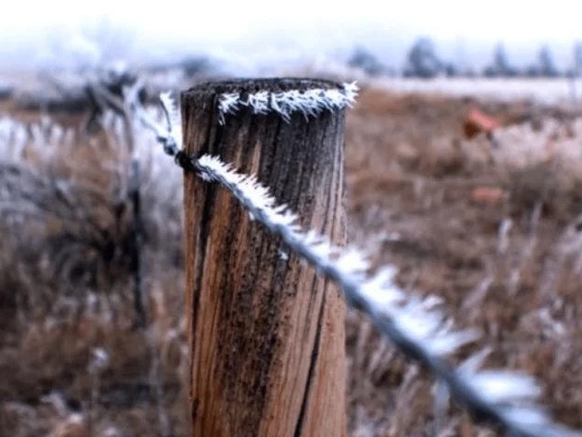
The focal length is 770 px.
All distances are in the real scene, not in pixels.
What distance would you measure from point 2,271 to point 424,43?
24420 mm

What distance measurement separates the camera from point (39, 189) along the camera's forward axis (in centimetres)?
376

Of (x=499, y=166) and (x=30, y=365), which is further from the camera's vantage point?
(x=499, y=166)

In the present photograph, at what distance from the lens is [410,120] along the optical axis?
11.2 m

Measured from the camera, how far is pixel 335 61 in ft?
58.8

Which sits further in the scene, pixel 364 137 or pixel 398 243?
pixel 364 137

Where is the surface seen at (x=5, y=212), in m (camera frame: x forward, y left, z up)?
(3.78, 1.42, 0.03)

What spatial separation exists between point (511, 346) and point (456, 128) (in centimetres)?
762

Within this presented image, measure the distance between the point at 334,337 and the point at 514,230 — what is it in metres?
4.43

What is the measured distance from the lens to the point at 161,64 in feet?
41.1

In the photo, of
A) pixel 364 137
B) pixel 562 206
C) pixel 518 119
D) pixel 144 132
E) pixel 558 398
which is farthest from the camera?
pixel 518 119

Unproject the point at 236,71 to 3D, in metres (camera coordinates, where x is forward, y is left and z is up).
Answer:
(9.97, 0.71, 1.90)

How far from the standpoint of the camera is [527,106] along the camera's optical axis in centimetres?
1242

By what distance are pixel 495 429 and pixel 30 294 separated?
10.5 ft

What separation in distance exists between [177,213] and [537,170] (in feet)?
9.73

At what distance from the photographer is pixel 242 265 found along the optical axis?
69 centimetres

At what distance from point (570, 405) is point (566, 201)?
9.96 feet

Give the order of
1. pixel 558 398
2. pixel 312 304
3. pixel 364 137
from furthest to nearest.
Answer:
pixel 364 137 > pixel 558 398 > pixel 312 304

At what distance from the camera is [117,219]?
357cm

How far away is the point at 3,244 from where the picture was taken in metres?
3.85

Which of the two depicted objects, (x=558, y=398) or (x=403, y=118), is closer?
(x=558, y=398)

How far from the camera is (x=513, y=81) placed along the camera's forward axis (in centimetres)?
2037

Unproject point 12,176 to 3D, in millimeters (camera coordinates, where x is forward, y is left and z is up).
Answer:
(3773, 1377, 208)
